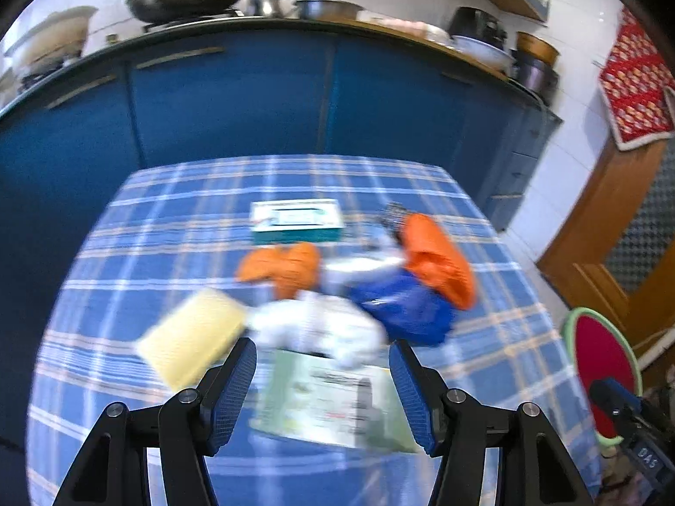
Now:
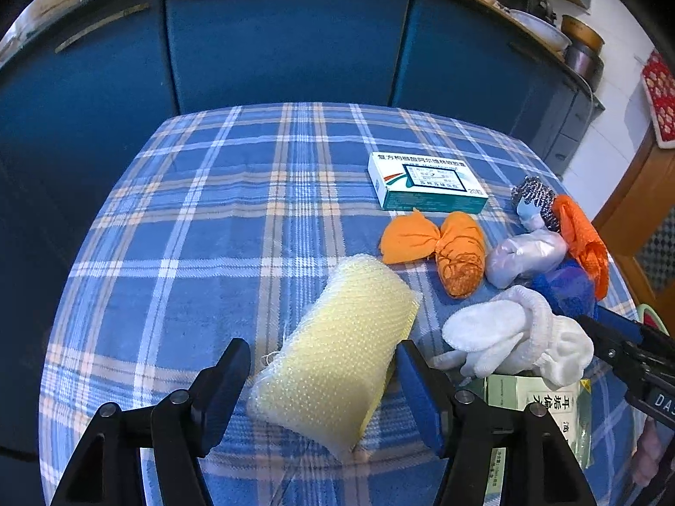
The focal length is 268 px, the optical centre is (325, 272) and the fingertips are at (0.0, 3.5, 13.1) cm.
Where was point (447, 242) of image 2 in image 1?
[280, 265]
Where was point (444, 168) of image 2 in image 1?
[309, 208]
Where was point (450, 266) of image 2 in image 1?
[279, 281]
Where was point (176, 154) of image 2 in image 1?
[135, 205]
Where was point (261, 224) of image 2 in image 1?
[176, 258]
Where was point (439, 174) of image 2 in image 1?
[302, 214]
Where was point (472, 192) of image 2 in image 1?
[326, 225]
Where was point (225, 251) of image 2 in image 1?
[154, 275]
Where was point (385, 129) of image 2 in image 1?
[288, 177]
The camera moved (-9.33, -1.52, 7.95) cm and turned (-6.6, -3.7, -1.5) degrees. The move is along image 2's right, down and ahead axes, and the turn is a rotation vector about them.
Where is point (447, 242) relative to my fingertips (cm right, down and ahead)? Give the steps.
Same point in image 1: (280, 265)
Lens distortion: small
Corrected for the turn = (280, 265) rotated by (6.6, 3.7, 1.5) degrees = (298, 233)
Shift in x = 298 - 447 = -149 px
Pixels from centre = 298 - 325 = -27 px
Depth = (focal length * move right - pixels from centre * move ahead) / shift = (268 * (-9.33) - (-27) * 7.95) / (-149) = (-2500.44 - (-214.65)) / (-149) = -2285.79 / (-149) = 15.3 cm
Right of the camera: about 7.6 cm
Down from the camera: about -1.9 cm
From the fingertips = (right, down, depth) - fingertips = (7.6, -1.9, 15.3) - (0.0, 3.5, 13.1) = (7.6, -5.4, 2.2) cm
Between the fingers? no
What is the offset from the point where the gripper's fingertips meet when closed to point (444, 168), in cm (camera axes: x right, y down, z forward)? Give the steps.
Same point in image 1: (309, 208)
Lens distortion: too large to triangulate
Estimated depth: about 19.1 cm
Right of the camera: about 9.7 cm
Down from the camera: about -8.5 cm
From the fingertips = (right, down, depth) - fingertips = (9.7, -8.5, 19.1) - (0.0, 3.5, 13.1) = (9.7, -12.0, 6.0) cm
Between the fingers? no
